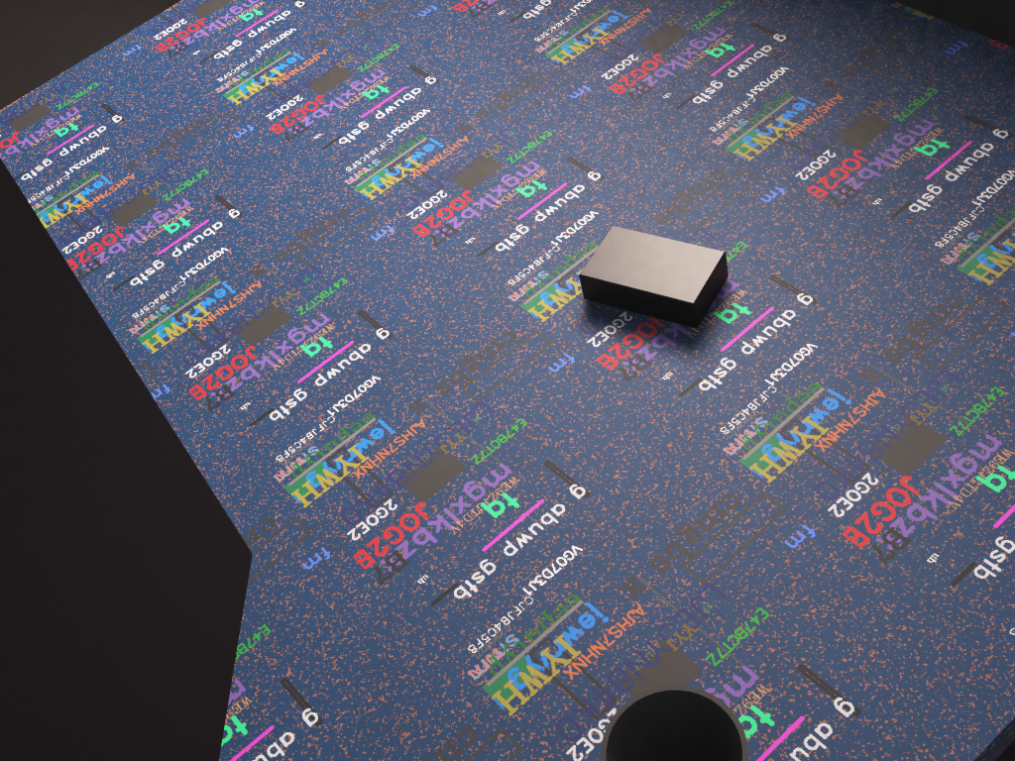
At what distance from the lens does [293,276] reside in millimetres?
1096

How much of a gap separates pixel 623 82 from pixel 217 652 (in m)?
0.674

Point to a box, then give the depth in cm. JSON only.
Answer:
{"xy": [654, 275], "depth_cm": 97.1}

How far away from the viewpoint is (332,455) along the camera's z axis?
0.958 m

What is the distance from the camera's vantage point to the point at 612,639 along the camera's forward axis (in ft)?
2.663

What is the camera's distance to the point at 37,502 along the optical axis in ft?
1.828

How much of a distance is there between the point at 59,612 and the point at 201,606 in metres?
0.153

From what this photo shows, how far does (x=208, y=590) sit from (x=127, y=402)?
13.0 centimetres

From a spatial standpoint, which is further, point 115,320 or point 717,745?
point 115,320

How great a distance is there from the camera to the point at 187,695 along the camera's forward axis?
68.1 centimetres

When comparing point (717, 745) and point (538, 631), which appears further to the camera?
point (538, 631)

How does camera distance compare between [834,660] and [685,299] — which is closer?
[834,660]

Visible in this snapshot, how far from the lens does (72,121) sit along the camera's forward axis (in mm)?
1320

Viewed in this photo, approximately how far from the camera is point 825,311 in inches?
37.45

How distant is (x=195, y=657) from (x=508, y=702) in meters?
0.203

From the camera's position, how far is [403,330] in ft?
3.371

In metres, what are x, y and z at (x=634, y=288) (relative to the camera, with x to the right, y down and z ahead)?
(0.095, -0.068, 0.967)

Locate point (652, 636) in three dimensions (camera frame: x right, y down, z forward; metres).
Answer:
(0.090, 0.160, 0.807)
